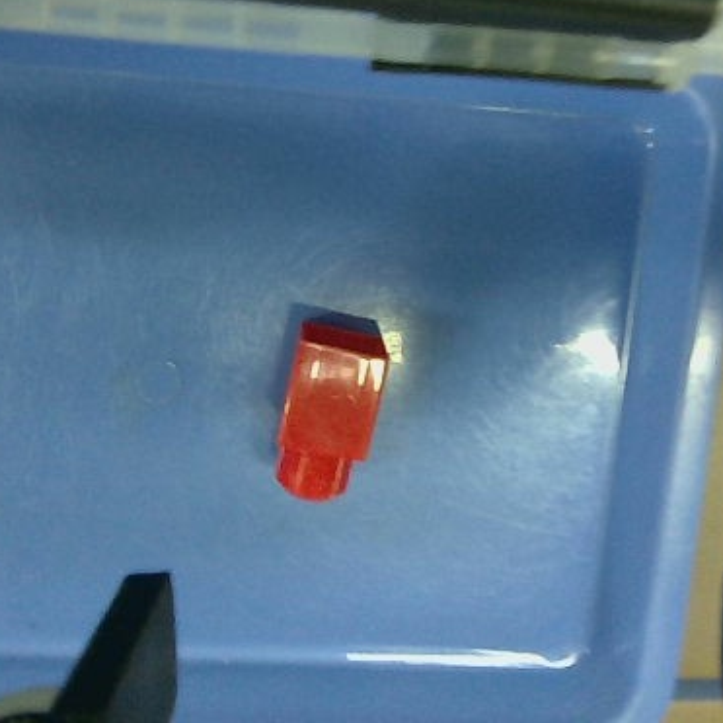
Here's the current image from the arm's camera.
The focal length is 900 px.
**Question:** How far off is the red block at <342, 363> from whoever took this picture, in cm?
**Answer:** Around 32.0 cm

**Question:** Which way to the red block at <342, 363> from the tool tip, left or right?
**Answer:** Left

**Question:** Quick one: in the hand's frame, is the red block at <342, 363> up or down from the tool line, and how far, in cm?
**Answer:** Up: 0.3 cm

